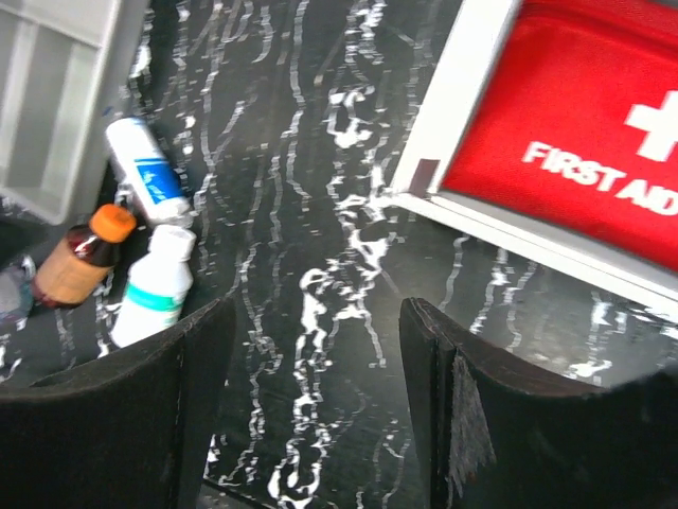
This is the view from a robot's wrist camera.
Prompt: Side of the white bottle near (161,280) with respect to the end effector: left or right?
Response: left

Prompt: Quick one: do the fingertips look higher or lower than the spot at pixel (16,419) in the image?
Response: Higher

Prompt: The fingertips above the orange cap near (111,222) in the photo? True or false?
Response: False

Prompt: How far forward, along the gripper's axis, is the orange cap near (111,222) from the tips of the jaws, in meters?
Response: 0.152

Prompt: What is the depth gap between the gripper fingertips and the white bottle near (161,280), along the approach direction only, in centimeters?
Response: 10.8

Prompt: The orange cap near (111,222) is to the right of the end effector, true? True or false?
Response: False

